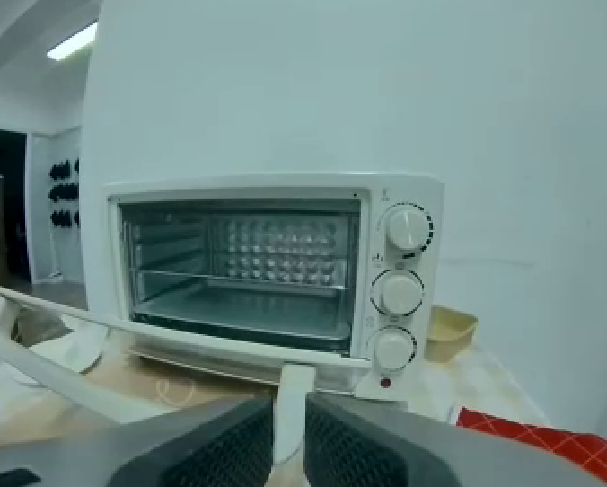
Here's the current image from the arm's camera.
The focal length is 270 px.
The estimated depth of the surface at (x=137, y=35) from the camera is 27.8 in.
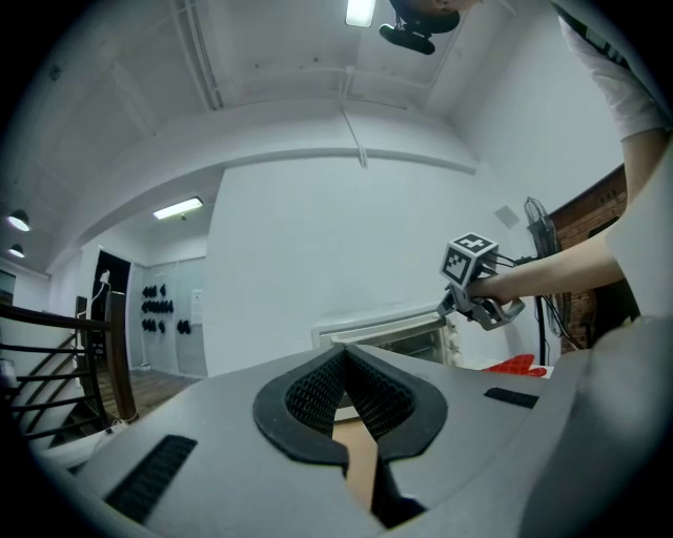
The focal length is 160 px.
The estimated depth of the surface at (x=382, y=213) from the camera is 35.9 in.
